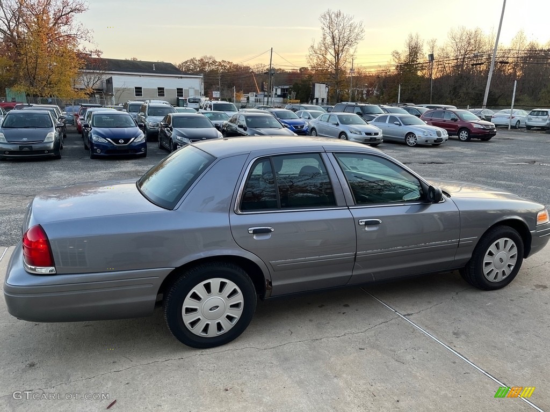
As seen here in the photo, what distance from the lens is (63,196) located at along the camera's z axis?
3.45 meters

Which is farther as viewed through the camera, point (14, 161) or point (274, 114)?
point (274, 114)

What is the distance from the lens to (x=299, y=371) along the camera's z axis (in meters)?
2.89

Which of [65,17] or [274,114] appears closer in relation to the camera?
[274,114]

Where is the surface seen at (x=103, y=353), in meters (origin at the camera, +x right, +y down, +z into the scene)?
(-1.30, 1.12, 3.07)

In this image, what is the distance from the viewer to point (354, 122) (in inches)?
730

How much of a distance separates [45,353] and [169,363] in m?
0.97

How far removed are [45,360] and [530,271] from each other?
200 inches

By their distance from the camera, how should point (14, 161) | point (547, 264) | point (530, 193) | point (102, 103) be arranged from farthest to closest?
point (102, 103), point (14, 161), point (530, 193), point (547, 264)

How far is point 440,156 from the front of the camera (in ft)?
51.1

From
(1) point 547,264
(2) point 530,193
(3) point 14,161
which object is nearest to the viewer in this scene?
(1) point 547,264

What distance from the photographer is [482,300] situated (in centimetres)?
401

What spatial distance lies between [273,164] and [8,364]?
245 cm

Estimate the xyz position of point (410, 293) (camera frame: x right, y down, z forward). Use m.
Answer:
(1.40, 0.90, 4.17)

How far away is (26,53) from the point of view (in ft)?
84.3

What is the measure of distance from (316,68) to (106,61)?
2879 centimetres

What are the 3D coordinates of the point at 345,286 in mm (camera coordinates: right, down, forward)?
(627, 718, 3588)

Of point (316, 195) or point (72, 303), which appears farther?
point (316, 195)

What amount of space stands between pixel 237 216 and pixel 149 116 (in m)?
17.7

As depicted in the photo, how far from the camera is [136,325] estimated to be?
3.48 meters

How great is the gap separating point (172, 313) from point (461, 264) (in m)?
2.83

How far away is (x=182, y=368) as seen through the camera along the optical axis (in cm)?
289

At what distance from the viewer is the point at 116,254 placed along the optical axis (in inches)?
109
